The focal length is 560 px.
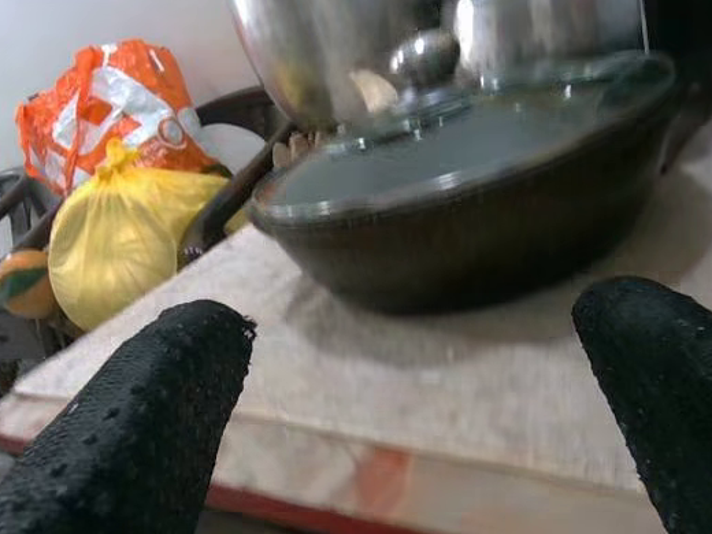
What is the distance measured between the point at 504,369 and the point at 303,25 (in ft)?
1.90

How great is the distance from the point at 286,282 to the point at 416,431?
0.22 metres

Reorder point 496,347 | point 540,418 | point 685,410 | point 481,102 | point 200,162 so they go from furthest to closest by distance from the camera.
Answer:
point 200,162, point 481,102, point 496,347, point 540,418, point 685,410

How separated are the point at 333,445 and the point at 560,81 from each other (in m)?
0.25

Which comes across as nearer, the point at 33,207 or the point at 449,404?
the point at 449,404

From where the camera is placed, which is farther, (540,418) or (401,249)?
(401,249)

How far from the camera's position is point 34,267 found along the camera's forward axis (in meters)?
0.80

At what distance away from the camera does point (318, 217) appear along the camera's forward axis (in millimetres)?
265

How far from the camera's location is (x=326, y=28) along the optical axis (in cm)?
67.4

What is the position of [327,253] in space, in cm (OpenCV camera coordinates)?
(-1.4, -0.6, 28.2)

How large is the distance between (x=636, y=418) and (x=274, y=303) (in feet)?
1.06

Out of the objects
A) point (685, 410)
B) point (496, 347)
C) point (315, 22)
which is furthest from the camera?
point (315, 22)

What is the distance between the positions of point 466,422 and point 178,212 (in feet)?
2.17

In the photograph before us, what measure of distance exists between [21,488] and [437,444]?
0.563 feet

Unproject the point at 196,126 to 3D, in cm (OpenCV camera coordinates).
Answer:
(-30.0, -26.3, 105.6)

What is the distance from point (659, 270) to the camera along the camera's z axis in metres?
0.24

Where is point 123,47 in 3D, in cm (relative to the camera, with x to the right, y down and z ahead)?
(-41.3, -39.0, 100.3)

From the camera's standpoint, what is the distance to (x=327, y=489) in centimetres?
21.3

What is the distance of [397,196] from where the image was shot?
0.24 metres

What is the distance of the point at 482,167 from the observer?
0.728 feet

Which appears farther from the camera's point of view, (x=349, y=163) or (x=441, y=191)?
(x=349, y=163)

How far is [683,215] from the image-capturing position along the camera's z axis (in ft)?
0.90

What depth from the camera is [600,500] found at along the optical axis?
0.16 m
